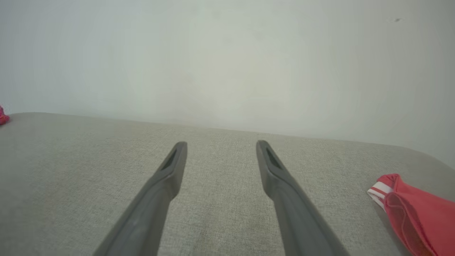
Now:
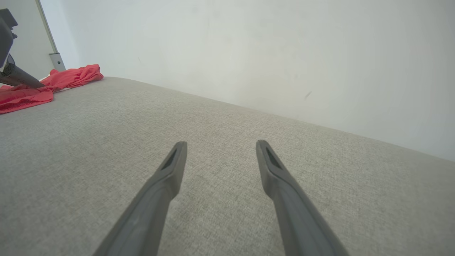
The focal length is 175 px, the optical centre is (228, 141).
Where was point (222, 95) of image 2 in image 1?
[142, 112]
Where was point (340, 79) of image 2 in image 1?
[226, 90]
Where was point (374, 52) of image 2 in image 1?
[241, 70]
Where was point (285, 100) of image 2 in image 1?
[194, 110]
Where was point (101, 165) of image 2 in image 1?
[36, 206]
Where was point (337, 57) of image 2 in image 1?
[220, 75]
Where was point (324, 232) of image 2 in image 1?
on the gripper
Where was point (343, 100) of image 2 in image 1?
[232, 105]
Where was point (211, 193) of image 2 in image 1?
[118, 202]
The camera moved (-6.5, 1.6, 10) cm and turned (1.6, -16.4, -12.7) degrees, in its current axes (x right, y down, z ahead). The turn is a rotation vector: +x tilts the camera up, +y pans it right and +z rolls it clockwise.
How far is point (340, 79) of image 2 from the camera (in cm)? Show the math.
In image 1: (226, 90)
Lens distortion: small
Corrected for the turn = (226, 90) rotated by (-1.6, 16.4, 12.7) degrees = (288, 99)
Shift in x = 288 - 340 = -52 px
Pixels from centre = 288 - 228 = 60 px
Depth = (focal length * move right - pixels from centre * move ahead) / shift = (175 * (-6.5) - 60 * 10) / (-52) = (-1137.5 - 600) / (-52) = -1737.5 / (-52) = 33.4 cm
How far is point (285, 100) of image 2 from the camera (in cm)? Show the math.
In image 1: (194, 110)
Lens distortion: small
Corrected for the turn = (194, 110) rotated by (-1.6, 16.4, 12.7) degrees = (251, 114)
Shift in x = 251 - 285 = -34 px
Pixels from centre = 251 - 228 = 23 px
Depth = (focal length * move right - pixels from centre * move ahead) / shift = (175 * (-6.5) - 23 * 10) / (-34) = (-1137.5 - 230) / (-34) = -1367.5 / (-34) = 40.2 cm
